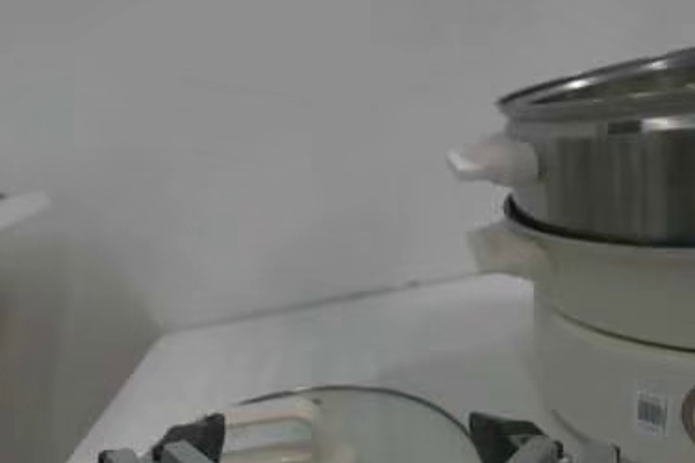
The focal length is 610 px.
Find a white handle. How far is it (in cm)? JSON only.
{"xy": [499, 162], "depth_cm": 35.6}
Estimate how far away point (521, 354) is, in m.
0.53
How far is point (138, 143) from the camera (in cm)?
72.8
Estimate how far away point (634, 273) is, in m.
0.31
